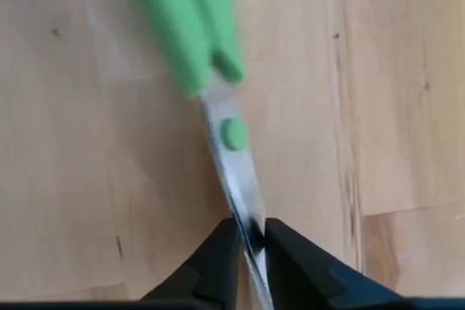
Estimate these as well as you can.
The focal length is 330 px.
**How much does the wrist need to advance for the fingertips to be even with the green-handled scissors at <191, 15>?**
1.8 centimetres

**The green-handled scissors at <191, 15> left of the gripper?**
yes

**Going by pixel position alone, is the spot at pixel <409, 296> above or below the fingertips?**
below

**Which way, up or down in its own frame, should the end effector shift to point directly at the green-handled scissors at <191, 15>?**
up

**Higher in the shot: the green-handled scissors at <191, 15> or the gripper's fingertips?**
the green-handled scissors at <191, 15>

